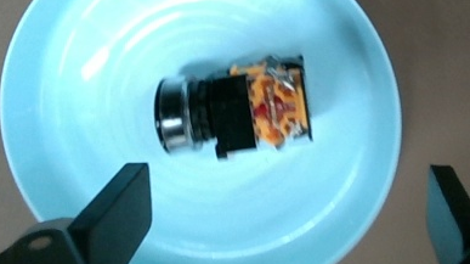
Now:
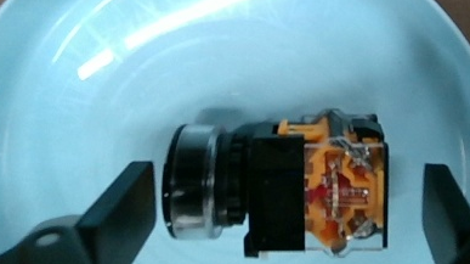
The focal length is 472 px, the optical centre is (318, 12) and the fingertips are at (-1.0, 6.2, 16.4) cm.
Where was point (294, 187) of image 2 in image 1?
[243, 108]
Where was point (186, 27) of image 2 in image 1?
[158, 10]
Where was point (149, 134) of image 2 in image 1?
[144, 90]
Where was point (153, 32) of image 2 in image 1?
[136, 16]
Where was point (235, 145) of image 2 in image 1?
[201, 87]
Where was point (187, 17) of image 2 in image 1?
[158, 3]
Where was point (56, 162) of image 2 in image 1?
[79, 120]
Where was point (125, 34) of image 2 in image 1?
[116, 21]
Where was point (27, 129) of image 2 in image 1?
[55, 99]
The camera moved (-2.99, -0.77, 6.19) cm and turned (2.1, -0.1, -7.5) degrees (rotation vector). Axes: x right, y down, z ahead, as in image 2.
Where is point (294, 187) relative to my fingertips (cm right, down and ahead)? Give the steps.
In image 1: (243, 108)
Lens distortion: small
Corrected for the turn = (243, 108) rotated by (-2.1, 0.1, 7.5) degrees = (230, 115)
Parallax in y = 115 - 187 = -72 px
Pixels from centre = 115 - 12 = 103 px
Depth = (focal length · move down - pixels from centre · move ahead) / parallax = (472 · (-0.77) - 103 · 6.19) / (-72) = (-363.44 - 637.57) / (-72) = -1001.01 / (-72) = 13.9 cm
Right of the camera = (x - centre x) · depth / focal length = (294 - 318) · 13.9 / 472 = -0.7 cm
Down from the camera = (y - centre y) · depth / focal length = (187 - 12) · 13.9 / 472 = 5.2 cm
Offset = (right, down, depth) - fingertips = (-0.7, 5.2, 13.9) - (-1.0, 6.2, 16.4) = (0.3, -1.0, -2.5) cm
Would the fingertips close on that exact spot? maybe
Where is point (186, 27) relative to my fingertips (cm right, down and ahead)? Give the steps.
In image 1: (158, 10)
Lens distortion: small
Corrected for the turn = (158, 10) rotated by (-2.1, 0.1, 7.5) degrees = (159, 6)
Parallax in x = 159 - 186 = -27 px
Pixels from centre = 159 - 318 = -159 px
Depth = (focal length · move right - pixels from centre · move ahead) / parallax = (472 · (-2.99) - (-159) · 6.19) / (-27) = (-1411.28 - (-984.21)) / (-27) = -427.07 / (-27) = 15.8 cm
Right of the camera = (x - centre x) · depth / focal length = (186 - 318) · 15.8 / 472 = -4.4 cm
Down from the camera = (y - centre y) · depth / focal length = (27 - 12) · 15.8 / 472 = 0.5 cm
Offset = (right, down, depth) - fingertips = (-4.4, 0.5, 15.8) - (-1.0, 6.2, 16.4) = (-3.4, -5.7, -0.6) cm
Would the fingertips close on that exact spot? no
